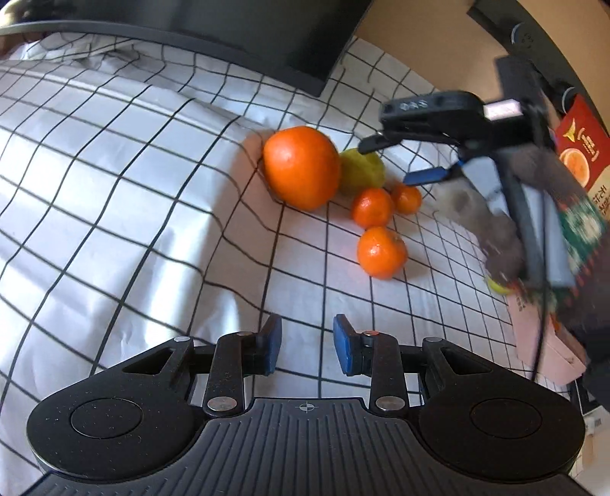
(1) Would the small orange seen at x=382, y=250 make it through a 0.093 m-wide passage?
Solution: Yes
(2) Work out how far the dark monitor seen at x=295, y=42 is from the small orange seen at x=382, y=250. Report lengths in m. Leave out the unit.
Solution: 0.216
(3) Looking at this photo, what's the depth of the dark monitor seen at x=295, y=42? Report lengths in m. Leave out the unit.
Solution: 0.221
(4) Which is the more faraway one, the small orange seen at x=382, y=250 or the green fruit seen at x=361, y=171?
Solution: green fruit
